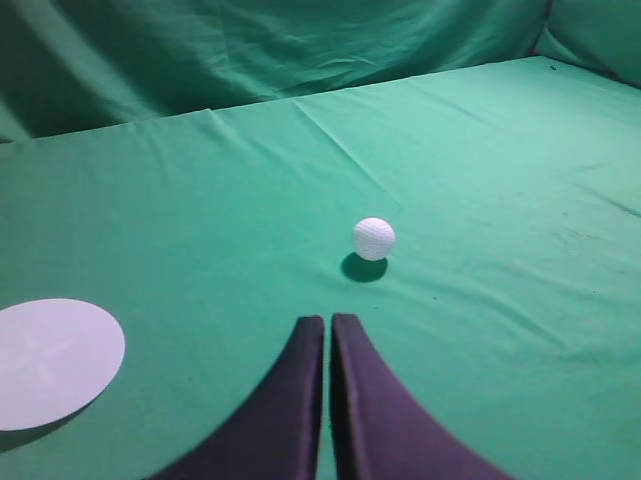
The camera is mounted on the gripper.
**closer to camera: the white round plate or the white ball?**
white round plate

